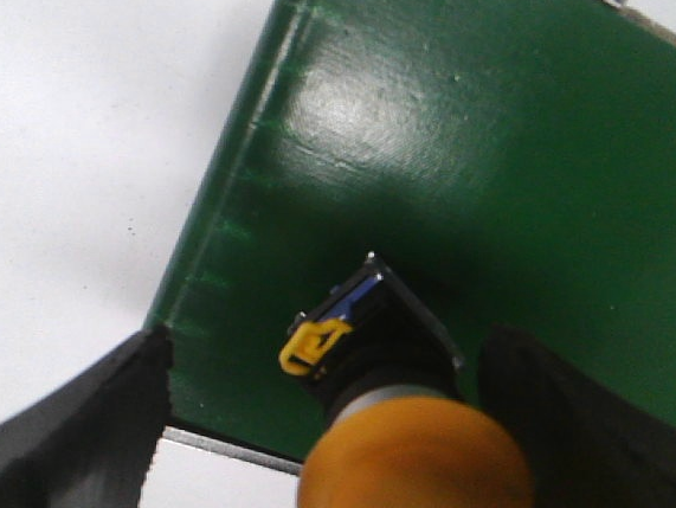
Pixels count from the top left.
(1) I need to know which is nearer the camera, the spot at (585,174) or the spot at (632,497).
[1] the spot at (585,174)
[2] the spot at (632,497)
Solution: 2
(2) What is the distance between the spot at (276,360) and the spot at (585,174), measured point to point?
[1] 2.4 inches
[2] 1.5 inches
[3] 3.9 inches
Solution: 3
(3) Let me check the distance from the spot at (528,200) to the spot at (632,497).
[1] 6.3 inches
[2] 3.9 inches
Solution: 2
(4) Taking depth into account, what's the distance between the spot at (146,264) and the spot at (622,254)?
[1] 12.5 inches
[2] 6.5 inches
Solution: 2
